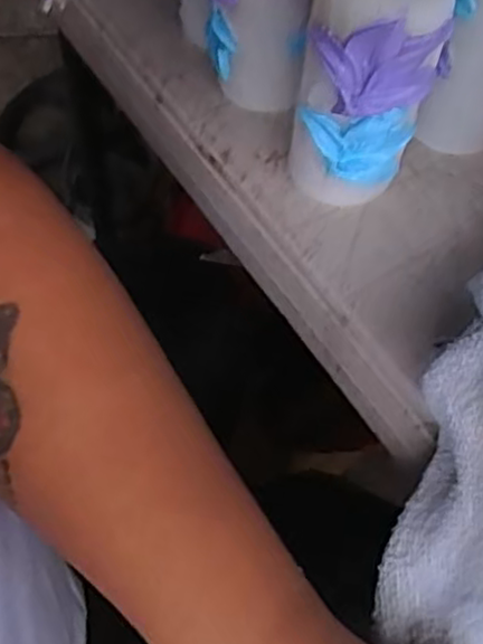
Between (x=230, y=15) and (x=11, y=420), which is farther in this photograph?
(x=230, y=15)

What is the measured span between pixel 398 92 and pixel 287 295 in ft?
0.348

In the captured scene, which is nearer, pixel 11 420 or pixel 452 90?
pixel 11 420

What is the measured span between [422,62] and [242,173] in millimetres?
110

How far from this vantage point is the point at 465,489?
0.248m

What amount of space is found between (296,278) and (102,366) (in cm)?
10.6

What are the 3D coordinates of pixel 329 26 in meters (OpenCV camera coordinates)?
(0.031, -0.104, 0.257)

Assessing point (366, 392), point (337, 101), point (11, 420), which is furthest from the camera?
point (366, 392)

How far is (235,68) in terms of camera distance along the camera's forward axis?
1.134 ft

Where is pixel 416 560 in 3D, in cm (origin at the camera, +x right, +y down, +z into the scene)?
(5.9, 7.9, 26.6)

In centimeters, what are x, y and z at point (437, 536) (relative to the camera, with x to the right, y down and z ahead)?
(6.5, 7.0, 26.0)

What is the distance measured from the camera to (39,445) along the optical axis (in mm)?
251

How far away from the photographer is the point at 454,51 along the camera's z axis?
305mm

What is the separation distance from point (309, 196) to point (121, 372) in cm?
12.6

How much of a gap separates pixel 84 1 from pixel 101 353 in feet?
0.815

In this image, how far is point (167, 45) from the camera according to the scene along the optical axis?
0.388 m

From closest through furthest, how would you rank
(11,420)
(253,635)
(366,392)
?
1. (253,635)
2. (11,420)
3. (366,392)

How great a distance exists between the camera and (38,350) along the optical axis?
0.832 feet

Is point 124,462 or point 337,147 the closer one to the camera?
point 124,462

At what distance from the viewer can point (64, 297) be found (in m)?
0.261

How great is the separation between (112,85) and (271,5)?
0.469 ft

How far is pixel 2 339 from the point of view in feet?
0.830

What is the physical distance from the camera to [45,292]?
0.260m
